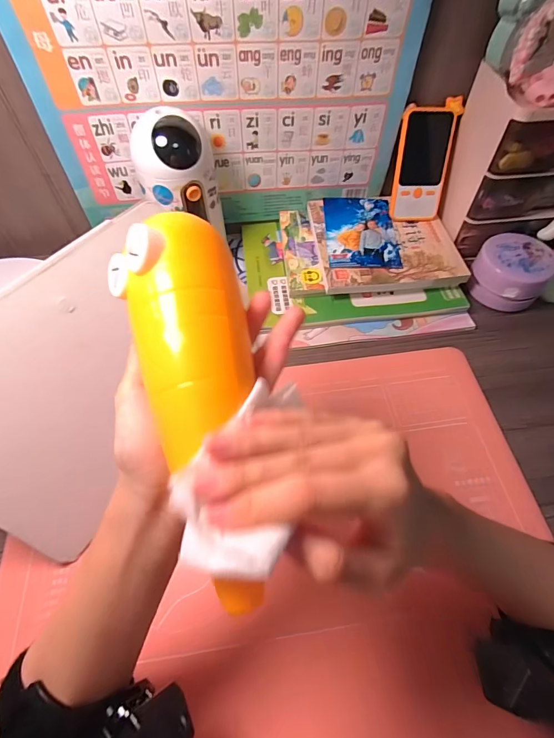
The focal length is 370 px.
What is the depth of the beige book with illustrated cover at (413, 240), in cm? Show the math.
Edges: (316, 248), (452, 240)
Physical span parallel to the image plane ≈ 17.0 cm
Span in pixels = √((452 - 316)² + (248 - 240)²) = 136 px
Depth = focal length × physical span / span in pixels = 370 × 17.0 / 136 = 46.2 cm
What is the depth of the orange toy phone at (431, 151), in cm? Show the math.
Edges: (448, 97), (417, 221)
Physical span parallel to the image plane ≈ 15.6 cm
Span in pixels = √((448 - 417)² + (221 - 97)²) = 128 px
Depth = focal length × physical span / span in pixels = 370 × 15.6 / 128 = 45.1 cm
